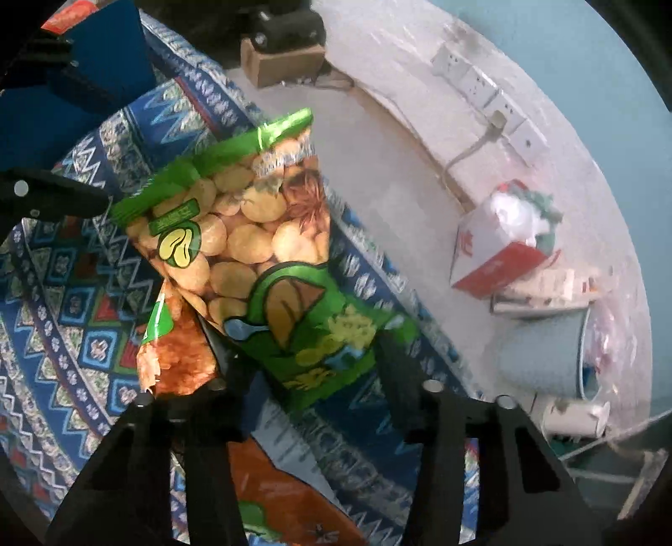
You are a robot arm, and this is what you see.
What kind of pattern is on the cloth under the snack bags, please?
Geometric zigzags and diamonds
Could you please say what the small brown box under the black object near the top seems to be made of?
Cardboard
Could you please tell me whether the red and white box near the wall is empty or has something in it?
It has something in it.
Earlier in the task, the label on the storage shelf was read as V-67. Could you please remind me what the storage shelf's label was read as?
V-67
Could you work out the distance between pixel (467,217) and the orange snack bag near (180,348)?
632 millimeters.
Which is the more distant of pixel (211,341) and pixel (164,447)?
Pixel (211,341).
